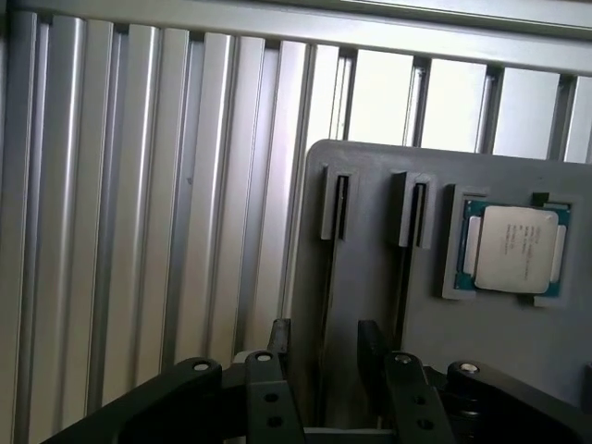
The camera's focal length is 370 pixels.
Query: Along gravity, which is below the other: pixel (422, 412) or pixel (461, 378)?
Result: Pixel (461, 378) is lower.
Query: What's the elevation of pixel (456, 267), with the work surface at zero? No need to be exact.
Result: It's 15 millimeters up.
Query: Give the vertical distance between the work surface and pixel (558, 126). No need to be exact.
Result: Its height is 0 millimeters.
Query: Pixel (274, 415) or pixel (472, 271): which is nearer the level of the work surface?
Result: Pixel (472, 271) is lower.
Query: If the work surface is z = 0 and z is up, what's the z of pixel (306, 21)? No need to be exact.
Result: Its height is 0 millimeters.
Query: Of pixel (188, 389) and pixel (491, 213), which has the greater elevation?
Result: Pixel (188, 389) is higher.
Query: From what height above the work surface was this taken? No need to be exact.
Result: It's 196 millimeters up.
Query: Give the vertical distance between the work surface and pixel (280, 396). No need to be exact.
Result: It's 114 millimeters up.
